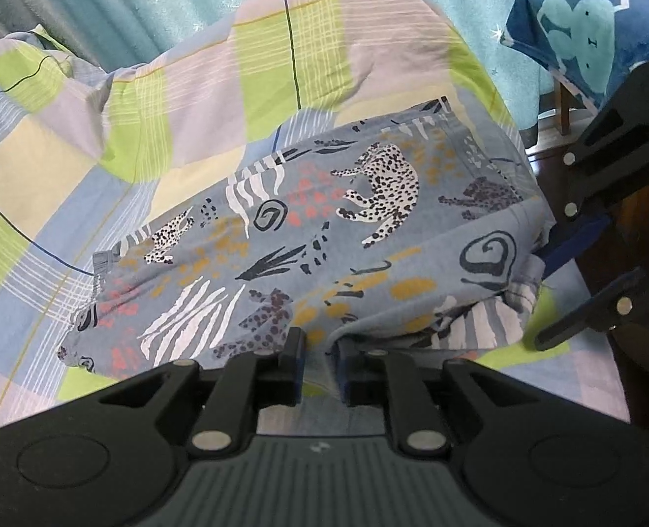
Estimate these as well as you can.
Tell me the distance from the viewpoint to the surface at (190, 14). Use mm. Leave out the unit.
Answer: 511
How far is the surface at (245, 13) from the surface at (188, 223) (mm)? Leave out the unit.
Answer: 295
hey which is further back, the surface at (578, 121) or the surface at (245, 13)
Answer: surface at (578, 121)
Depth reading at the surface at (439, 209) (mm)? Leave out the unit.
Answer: 229
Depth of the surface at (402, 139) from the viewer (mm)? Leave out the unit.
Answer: 291
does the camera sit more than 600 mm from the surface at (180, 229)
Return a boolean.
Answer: false
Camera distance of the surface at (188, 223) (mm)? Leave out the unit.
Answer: 326
